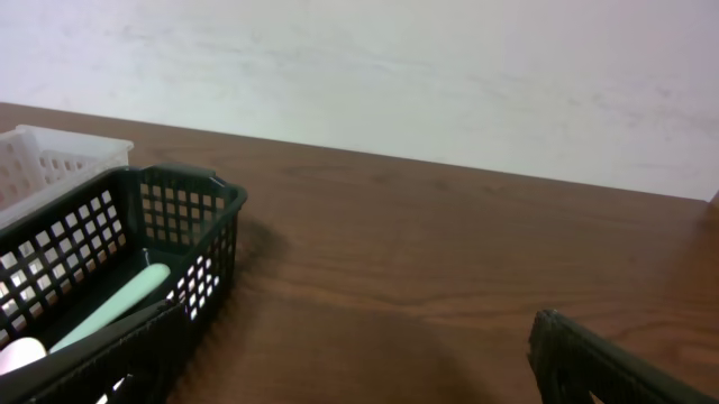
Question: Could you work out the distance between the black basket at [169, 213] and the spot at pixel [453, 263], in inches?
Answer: 11.3

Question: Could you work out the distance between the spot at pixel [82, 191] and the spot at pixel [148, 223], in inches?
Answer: 2.6

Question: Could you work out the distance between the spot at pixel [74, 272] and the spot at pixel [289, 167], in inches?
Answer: 12.2

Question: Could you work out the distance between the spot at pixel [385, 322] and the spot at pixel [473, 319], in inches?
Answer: 3.2

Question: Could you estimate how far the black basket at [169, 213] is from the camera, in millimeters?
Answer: 332

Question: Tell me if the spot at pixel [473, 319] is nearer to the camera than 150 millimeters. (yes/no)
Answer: no

